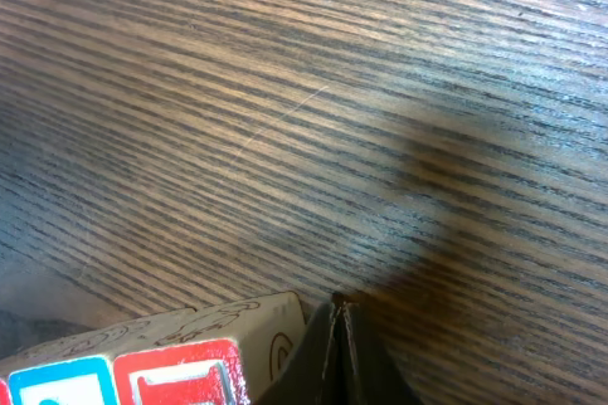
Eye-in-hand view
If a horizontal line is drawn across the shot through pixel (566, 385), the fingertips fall above it.
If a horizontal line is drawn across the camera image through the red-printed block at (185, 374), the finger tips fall above it.
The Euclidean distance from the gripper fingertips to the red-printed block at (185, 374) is 3 cm.
